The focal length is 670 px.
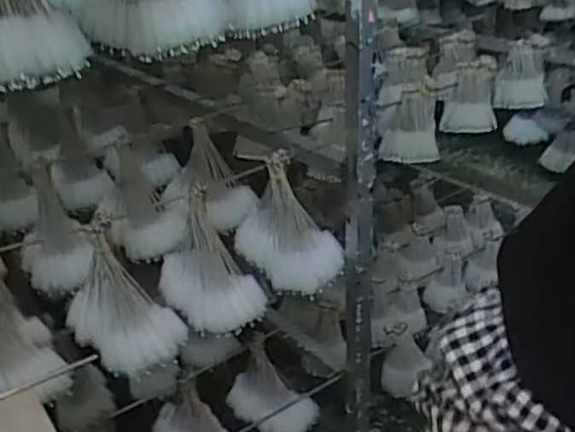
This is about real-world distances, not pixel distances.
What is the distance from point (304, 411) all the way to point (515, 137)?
150.9cm

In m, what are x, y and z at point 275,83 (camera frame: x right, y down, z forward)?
(-0.023, -0.268, 1.364)

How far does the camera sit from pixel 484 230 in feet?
5.02

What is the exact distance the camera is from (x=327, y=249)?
1006 millimetres

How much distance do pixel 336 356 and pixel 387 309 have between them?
18.3cm

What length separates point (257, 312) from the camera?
0.94 meters

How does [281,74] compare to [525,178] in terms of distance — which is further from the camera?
[525,178]

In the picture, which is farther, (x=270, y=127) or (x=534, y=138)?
(x=534, y=138)

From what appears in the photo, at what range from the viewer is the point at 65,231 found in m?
1.07

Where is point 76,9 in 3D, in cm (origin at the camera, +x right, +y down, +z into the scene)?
(-24.2, -23.6, 77.4)

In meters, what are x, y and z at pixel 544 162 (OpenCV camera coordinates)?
(0.861, -0.178, 2.261)

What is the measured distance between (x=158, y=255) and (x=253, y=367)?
0.34 metres

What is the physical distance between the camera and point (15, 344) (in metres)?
0.78

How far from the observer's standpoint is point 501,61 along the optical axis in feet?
4.29

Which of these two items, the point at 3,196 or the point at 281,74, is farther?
the point at 281,74

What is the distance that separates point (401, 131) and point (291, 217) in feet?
1.15

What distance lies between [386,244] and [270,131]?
0.54 m

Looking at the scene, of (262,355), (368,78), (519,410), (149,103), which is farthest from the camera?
(149,103)

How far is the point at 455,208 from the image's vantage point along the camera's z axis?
62.99 inches

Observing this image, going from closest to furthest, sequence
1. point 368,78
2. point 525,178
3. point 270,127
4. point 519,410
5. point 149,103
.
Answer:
point 519,410
point 368,78
point 270,127
point 149,103
point 525,178

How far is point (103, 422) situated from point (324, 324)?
43.6cm

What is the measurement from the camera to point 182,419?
1199 mm

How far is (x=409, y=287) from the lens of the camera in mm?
1388
